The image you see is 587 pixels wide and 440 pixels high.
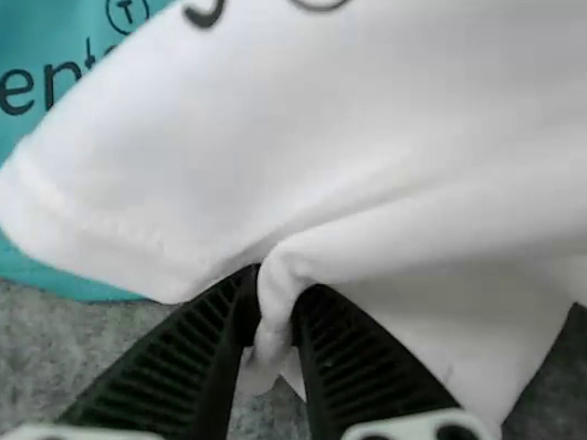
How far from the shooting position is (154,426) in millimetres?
81

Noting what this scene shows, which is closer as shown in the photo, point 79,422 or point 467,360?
point 79,422

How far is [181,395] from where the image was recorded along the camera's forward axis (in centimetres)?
8.7

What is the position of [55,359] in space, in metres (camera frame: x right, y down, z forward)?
(-0.065, 0.038, 0.140)

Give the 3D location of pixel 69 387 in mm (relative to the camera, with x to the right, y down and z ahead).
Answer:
(-61, 46, 140)

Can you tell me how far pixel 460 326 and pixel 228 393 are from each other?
0.057 metres

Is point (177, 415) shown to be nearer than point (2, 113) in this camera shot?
Yes

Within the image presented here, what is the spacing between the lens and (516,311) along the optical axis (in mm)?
121

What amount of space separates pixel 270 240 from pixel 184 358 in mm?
40

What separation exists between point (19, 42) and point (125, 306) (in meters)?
0.078

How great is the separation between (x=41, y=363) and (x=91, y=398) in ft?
0.217

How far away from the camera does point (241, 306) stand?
0.114 metres

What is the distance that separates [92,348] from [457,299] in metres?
0.097

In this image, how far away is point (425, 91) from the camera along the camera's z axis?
0.373ft

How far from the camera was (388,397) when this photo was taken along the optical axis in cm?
8.8

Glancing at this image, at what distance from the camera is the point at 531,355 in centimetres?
12.3

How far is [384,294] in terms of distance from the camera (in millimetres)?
126

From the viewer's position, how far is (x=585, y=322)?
12.8 cm

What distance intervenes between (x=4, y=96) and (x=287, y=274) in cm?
9.3

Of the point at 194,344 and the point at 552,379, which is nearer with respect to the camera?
the point at 194,344

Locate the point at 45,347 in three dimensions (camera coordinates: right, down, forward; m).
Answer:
(-0.068, 0.035, 0.141)
